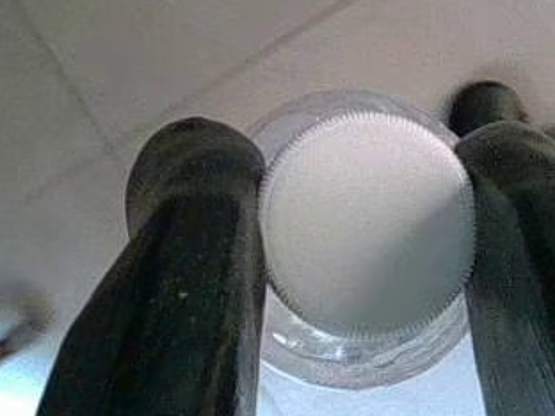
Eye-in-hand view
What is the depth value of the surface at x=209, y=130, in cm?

Around 9.7 centimetres.

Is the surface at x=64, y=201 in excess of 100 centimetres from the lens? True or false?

false

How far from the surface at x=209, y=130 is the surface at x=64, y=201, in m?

Best guess: 0.686 metres.

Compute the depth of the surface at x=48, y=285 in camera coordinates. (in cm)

Looks like 78.4 centimetres.

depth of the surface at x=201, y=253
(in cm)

Looks like 7.1 centimetres.

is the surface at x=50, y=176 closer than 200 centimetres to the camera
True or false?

true

